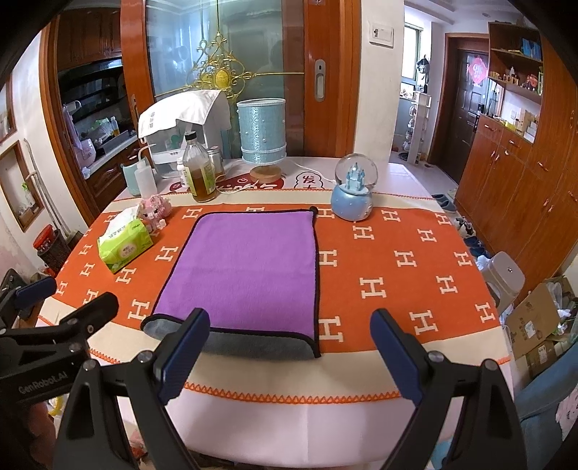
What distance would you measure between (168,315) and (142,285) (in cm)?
12.6

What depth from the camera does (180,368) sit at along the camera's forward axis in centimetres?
7.8

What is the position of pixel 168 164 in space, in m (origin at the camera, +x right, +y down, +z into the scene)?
(-0.457, -0.318, 0.699)

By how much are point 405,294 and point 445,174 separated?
10.197 feet

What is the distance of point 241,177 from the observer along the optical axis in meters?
0.68

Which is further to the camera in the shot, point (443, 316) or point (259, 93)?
point (259, 93)

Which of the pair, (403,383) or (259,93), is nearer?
(403,383)

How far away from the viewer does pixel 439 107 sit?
2.06 meters

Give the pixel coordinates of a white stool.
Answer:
(506, 278)

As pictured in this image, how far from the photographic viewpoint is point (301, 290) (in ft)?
1.22

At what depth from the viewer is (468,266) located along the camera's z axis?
1.287 feet

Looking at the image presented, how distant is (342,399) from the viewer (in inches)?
9.68

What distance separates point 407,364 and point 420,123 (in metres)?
3.29

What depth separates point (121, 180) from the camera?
1.37m

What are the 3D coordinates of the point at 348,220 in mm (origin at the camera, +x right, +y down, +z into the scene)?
(138, -66, 509)

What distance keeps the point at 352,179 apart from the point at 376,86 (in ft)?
1.53

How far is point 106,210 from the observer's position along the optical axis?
0.60 m

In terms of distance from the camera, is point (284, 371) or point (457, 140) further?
point (457, 140)
